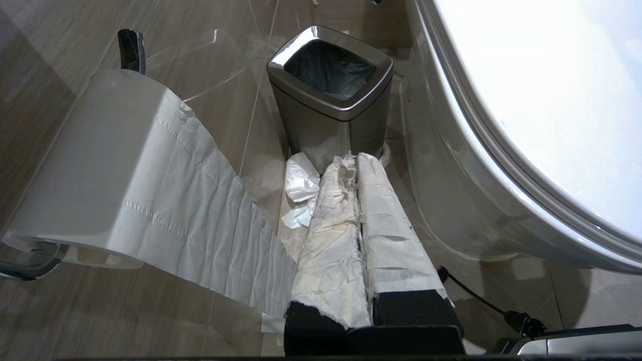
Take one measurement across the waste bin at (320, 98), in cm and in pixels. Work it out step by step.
True size ≈ 25.5 cm
Opposite edges: (279, 111), (391, 76)
Size in pixels = √((391 − 279)² + (111 − 76)²) = 117 px
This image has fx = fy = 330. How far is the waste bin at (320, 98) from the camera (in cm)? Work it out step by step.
Distance from the camera = focal length × true size / size in pixels = 330 × 25.5 / 117 = 71.9 cm
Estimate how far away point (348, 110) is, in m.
0.61
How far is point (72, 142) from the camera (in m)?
0.18
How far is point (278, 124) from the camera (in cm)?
83.0
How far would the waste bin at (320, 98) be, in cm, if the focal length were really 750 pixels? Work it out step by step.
Distance from the camera = focal length × true size / size in pixels = 750 × 25.5 / 117 = 163.5 cm
